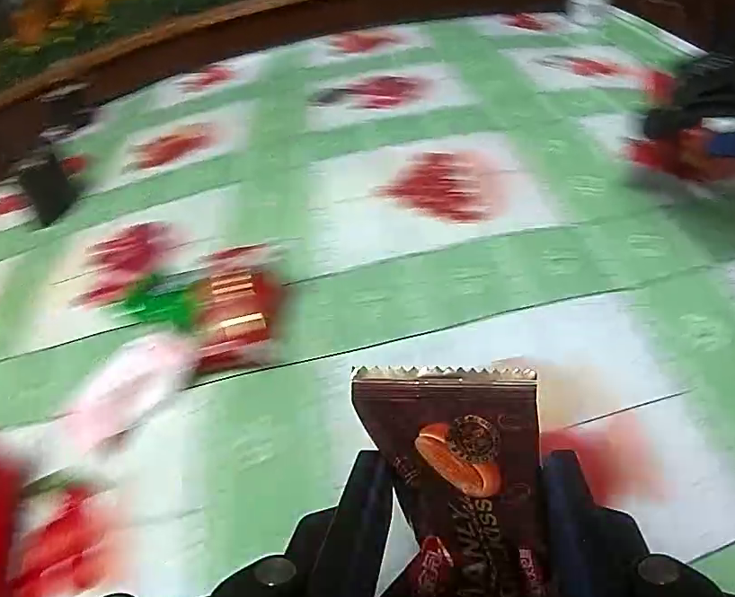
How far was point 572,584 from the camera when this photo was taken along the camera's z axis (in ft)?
0.234

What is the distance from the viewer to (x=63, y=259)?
38.0 centimetres

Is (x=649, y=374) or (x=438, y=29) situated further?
(x=438, y=29)

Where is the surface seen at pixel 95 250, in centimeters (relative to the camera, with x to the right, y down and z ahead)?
(-20.4, -3.6, 37.8)

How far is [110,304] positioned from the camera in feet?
1.058

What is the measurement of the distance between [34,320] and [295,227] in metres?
0.193

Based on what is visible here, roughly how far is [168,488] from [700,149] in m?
0.333

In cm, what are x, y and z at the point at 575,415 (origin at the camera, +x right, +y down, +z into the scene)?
(8.2, 4.7, 20.6)

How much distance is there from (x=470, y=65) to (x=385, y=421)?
508 millimetres

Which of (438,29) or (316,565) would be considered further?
(438,29)

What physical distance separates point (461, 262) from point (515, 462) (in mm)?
201

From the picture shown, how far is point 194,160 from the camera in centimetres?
45.9

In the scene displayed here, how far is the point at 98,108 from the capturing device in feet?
2.200

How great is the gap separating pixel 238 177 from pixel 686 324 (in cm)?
32.7

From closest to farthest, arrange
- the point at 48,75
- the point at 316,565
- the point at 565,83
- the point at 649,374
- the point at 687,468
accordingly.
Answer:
the point at 316,565 < the point at 687,468 < the point at 649,374 < the point at 565,83 < the point at 48,75

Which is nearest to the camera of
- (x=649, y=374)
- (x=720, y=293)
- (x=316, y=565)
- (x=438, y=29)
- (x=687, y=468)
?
(x=316, y=565)

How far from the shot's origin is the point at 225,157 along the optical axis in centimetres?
44.9

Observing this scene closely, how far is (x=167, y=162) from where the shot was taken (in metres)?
0.471

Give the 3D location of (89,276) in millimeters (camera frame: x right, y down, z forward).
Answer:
(-196, -17, 354)

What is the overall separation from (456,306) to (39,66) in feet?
4.751

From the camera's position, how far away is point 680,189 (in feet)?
1.022

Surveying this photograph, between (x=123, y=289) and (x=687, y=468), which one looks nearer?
(x=687, y=468)

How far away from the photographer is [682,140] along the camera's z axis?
281 mm
